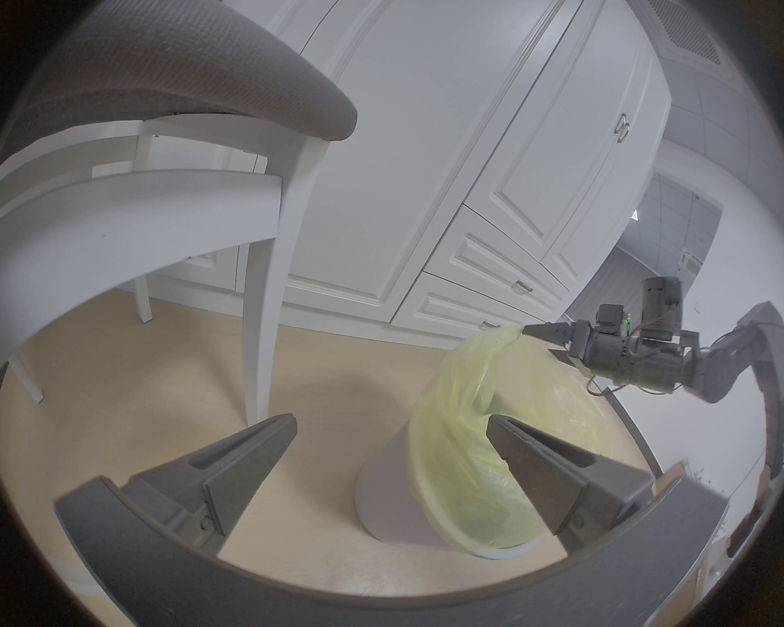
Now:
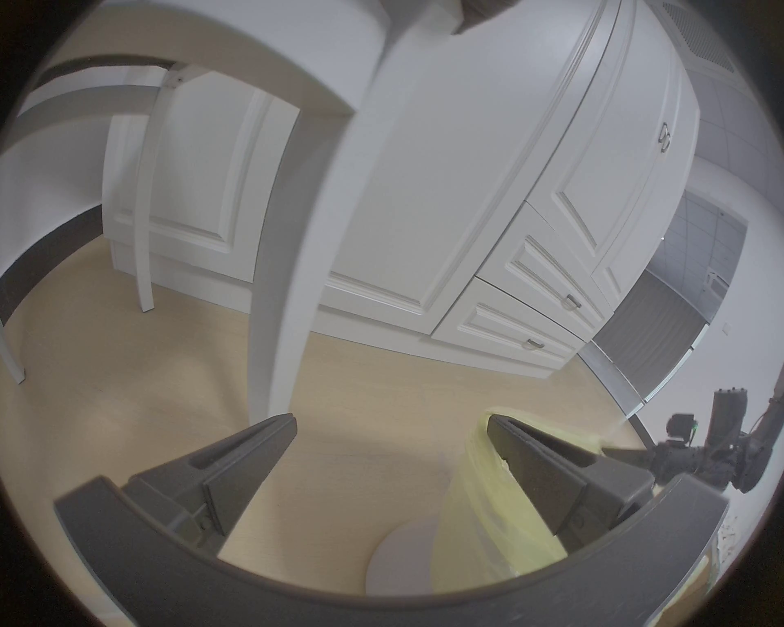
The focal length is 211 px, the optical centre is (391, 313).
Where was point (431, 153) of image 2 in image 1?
[372, 174]
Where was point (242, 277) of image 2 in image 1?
[226, 286]
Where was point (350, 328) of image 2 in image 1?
[320, 321]
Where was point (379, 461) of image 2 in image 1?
[347, 427]
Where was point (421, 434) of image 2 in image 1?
[383, 405]
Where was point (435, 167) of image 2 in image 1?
[376, 185]
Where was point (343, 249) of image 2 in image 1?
[306, 258]
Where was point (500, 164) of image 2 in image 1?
[435, 175]
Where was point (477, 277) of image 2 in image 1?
[424, 271]
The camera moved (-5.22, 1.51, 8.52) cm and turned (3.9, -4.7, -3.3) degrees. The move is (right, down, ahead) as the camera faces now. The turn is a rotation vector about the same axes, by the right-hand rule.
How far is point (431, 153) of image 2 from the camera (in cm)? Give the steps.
Match in image 1: (372, 174)
Lens distortion: too large to triangulate
Depth by eye ≈ 27.2 cm
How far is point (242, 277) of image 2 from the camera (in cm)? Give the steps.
Match in image 1: (226, 286)
Lens distortion: too large to triangulate
Depth by eye ≈ 33.8 cm
